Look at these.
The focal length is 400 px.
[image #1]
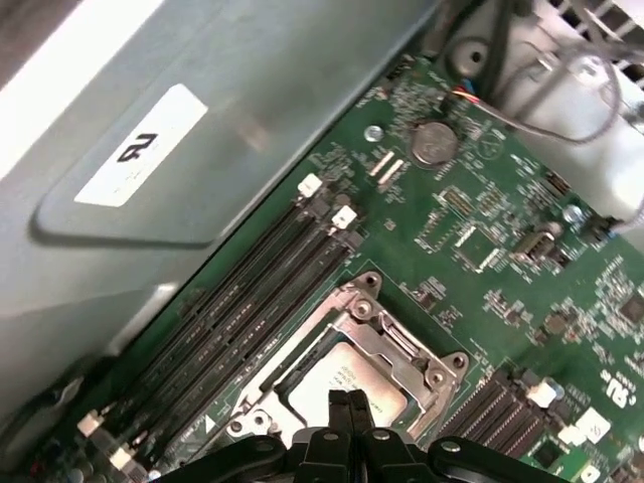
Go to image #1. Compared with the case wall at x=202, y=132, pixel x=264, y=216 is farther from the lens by 0.092 m.
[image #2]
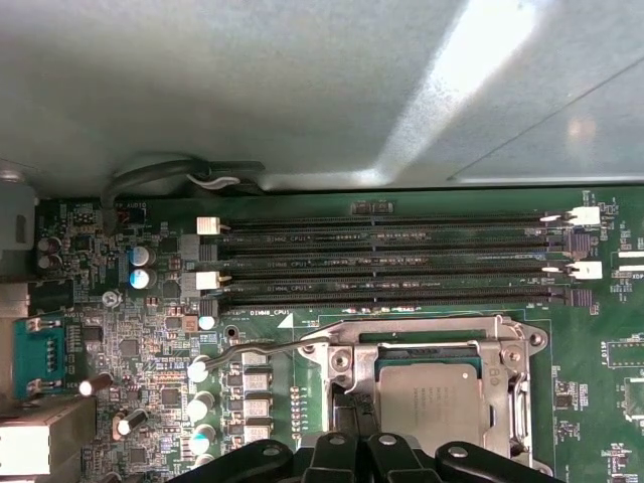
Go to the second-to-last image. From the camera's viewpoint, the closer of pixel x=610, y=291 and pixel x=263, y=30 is pixel x=263, y=30.
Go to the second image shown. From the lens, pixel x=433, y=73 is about 0.070 m away.
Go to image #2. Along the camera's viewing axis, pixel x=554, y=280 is 0.159 m out.
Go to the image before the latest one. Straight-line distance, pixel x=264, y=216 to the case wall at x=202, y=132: 0.093 m.
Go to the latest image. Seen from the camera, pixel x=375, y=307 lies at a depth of 0.164 m.
